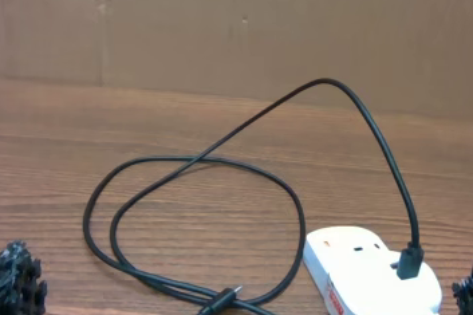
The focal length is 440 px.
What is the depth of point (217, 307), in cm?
28.8
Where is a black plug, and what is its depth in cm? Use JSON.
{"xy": [414, 254], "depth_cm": 26.6}
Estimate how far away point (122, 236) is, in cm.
35.4
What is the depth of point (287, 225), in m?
0.39
